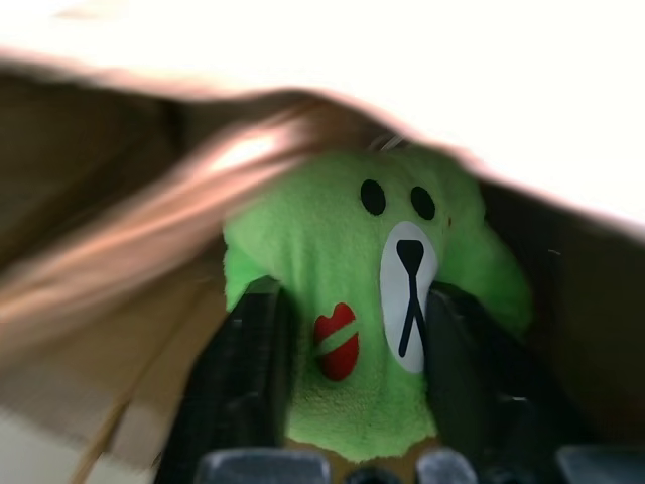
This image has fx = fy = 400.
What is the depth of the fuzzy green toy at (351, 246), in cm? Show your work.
Real span ≈ 6.0 cm
Endpoints: (310, 162), (424, 392)
Span in pixels = √((424 − 310)² + (392 − 162)²) = 257 px
Distance from the camera = focal length × real span / span in pixels = 400 × 6.0 / 257 = 9.3 cm
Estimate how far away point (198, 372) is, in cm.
6.5
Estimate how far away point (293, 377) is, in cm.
9.0
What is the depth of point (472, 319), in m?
0.079
